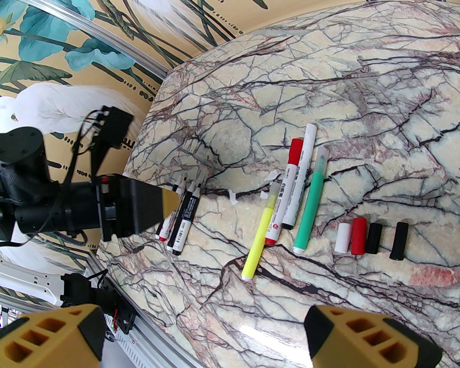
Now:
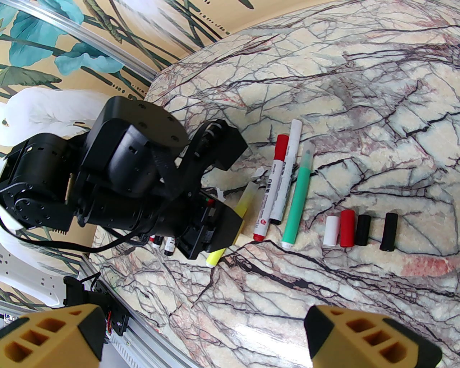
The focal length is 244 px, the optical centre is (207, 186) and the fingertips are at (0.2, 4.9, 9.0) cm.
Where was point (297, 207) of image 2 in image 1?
[309, 213]
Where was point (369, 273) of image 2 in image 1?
[378, 281]
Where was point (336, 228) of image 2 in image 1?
[347, 235]
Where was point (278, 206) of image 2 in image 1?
[291, 211]
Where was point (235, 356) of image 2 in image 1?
[241, 359]
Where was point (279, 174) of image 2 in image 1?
[293, 178]
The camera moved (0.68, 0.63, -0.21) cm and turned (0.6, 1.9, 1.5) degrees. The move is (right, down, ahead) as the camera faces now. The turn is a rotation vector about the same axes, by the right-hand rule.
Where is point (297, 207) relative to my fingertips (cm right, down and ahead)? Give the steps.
Same point in image 1: (309, 213)
Lens distortion: small
With the camera's turn undone = (309, 213) rotated by (-0.6, -1.9, -1.5) degrees = (300, 213)
Shift in y = 213 − 207 = 6 px, too small to triangulate
Depth ≈ 26.6 cm
Right of the camera ≈ 10.3 cm
Down from the camera ≈ 2.5 cm
Offset = (right, down, depth) − fingertips = (10.3, 2.5, 26.6) − (0.2, 4.9, 9.0) = (10.1, -2.4, 17.6) cm
If I closed now, would that point be between the fingertips? no
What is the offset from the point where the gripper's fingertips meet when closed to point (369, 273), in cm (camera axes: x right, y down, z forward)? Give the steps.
Same point in image 1: (378, 281)
Lens distortion: small
With the camera's turn undone = (378, 281) rotated by (-0.6, -1.9, -1.5) degrees = (369, 277)
Shift in y = 277 − 273 = 4 px, too small to triangulate
Depth ≈ 18.8 cm
Right of the camera ≈ 16.4 cm
Down from the camera ≈ 8.8 cm
Offset = (right, down, depth) − fingertips = (16.4, 8.8, 18.8) − (0.2, 4.9, 9.0) = (16.2, 3.9, 9.8) cm
If I closed now, would that point be between the fingertips? no
